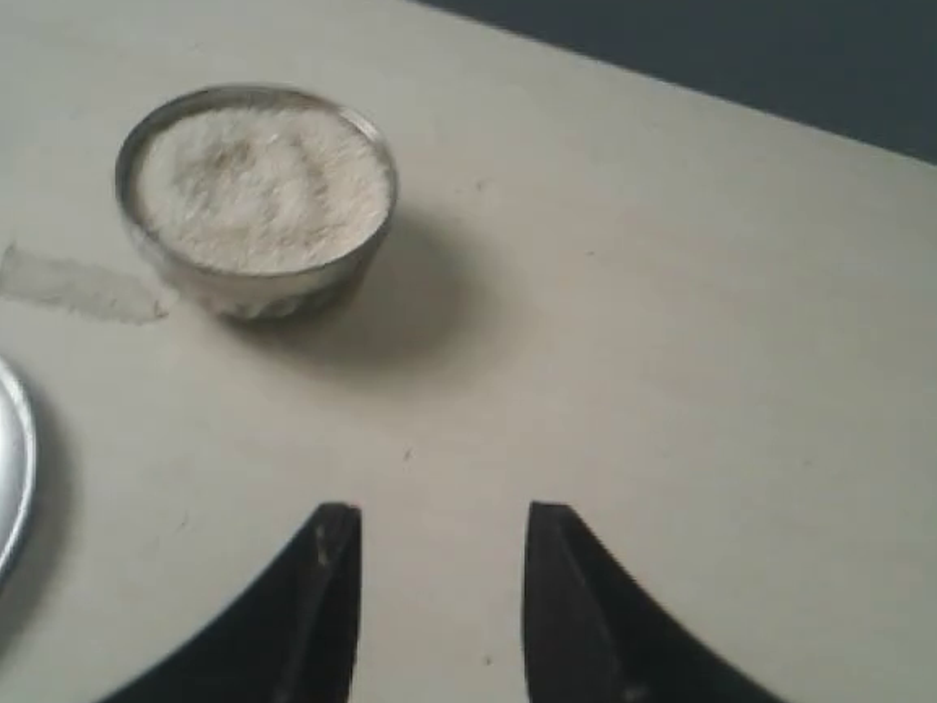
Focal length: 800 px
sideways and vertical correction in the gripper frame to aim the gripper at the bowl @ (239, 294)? You'd move 0.097 m to the left and 0.037 m down.
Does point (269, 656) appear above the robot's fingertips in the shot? No.
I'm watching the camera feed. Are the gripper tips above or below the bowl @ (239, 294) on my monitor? The gripper tips appear below the bowl @ (239, 294) in the image.
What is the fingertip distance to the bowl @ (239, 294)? Something like 0.281 m.
